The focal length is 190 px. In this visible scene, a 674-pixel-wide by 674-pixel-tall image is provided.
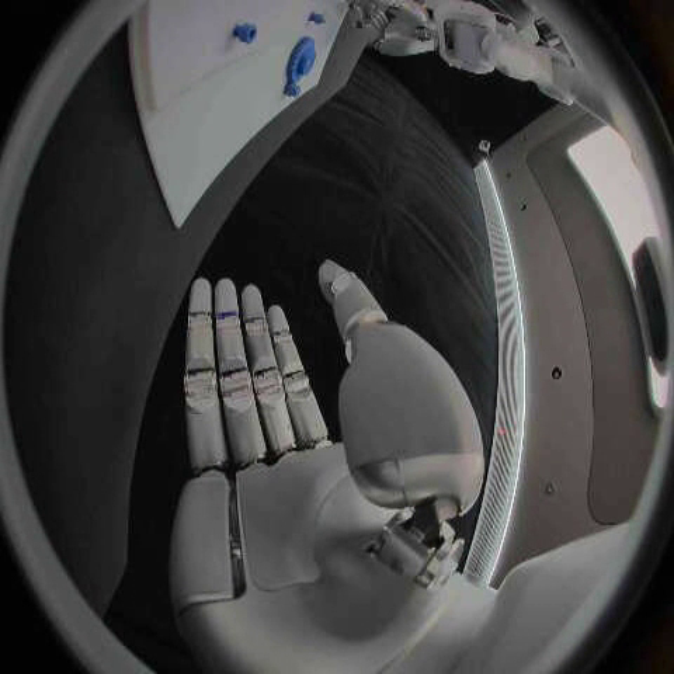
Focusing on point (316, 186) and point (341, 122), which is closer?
point (316, 186)

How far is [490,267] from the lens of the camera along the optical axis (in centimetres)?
188.0

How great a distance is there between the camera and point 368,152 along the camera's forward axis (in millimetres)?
1072

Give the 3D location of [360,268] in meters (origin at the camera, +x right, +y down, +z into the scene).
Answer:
(0.133, -0.251, 0.859)

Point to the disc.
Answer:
(299, 63)

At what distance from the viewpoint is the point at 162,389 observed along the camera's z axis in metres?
0.35

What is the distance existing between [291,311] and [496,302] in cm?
239.5

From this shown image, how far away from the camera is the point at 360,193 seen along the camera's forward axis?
37.43 inches

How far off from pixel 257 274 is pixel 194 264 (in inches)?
16.65

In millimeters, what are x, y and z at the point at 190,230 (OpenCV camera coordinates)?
(-182, -109, 191)

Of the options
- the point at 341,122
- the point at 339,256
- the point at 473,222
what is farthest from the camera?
the point at 473,222

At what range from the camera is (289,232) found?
28.39 inches

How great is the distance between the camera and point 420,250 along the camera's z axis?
113.5 cm

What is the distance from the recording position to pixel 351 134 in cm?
103.2

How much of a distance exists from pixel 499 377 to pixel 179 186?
222.3 cm

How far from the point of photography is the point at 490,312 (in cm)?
161.2

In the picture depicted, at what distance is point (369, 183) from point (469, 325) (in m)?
1.16

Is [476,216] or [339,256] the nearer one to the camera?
[339,256]
